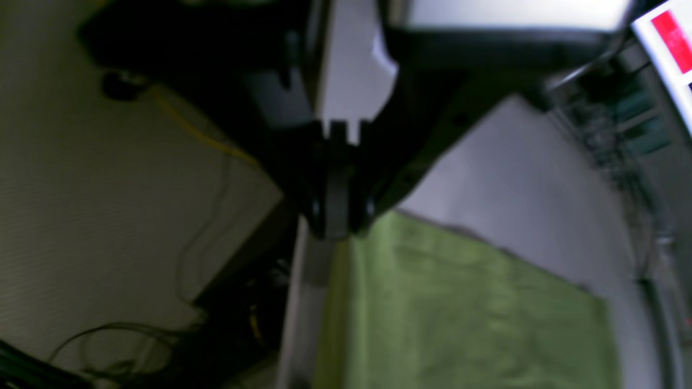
Query: Guess how far the spot at pixel (488,324) is from the lens.
Result: 0.194 m.
Query: Guess how far the spot at pixel (528,309) is from the lens.
Result: 0.232 m.
Query: Guess how far the spot at pixel (599,293) is from the lens.
Result: 0.353 m.
Query: Guess how far the spot at pixel (643,339) is from the lens.
Result: 0.420 m.
Query: Guess how far the spot at pixel (448,352) is from the lens.
Result: 0.163 m.
Query: Guess how far the spot at pixel (469,202) is from the lens.
Result: 0.249 m.
Query: How far back from the lens is the spot at pixel (561,167)?
Result: 0.524 m.
